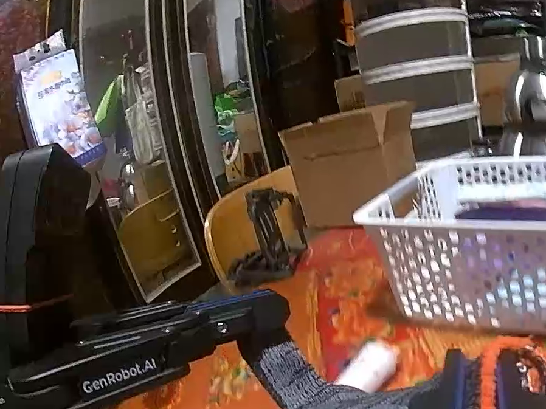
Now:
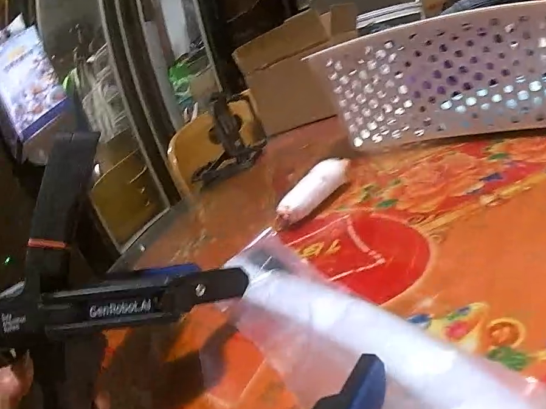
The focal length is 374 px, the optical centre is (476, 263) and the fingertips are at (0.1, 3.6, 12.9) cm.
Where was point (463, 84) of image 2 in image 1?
[523, 276]
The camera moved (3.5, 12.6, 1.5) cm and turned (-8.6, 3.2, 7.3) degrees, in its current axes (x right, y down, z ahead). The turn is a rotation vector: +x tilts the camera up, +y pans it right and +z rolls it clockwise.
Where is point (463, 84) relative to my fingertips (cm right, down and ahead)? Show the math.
Same point in image 1: (523, 276)
Lens distortion: too large to triangulate
Estimated depth: about 29.6 cm
Right of the camera: about -1.1 cm
Down from the camera: about -15.4 cm
From the fingertips = (right, down, depth) - fingertips = (-1.1, -15.4, 29.6) - (0.1, 3.6, 12.9) = (-1.2, -19.0, 16.7) cm
If I closed now, would that point be between the fingertips? no
